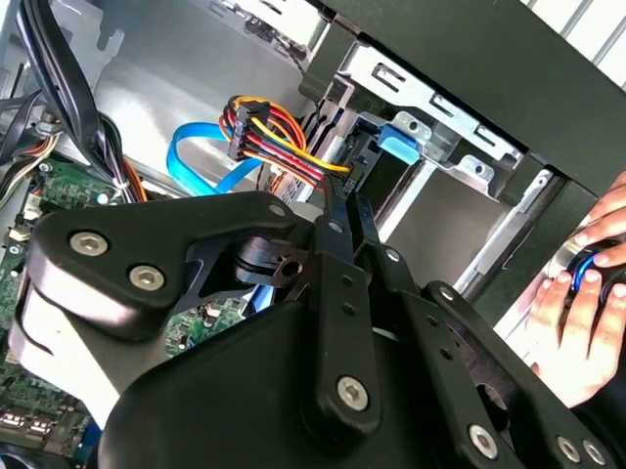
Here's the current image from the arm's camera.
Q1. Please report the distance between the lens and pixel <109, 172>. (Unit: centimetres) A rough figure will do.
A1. 23 centimetres.

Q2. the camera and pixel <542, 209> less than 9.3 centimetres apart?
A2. No.

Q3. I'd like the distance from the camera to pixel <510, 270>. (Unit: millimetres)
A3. 165 millimetres.

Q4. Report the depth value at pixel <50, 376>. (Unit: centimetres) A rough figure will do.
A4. 8 centimetres.

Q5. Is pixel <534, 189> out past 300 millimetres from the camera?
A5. No.

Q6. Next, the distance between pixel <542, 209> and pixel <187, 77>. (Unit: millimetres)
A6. 243 millimetres.

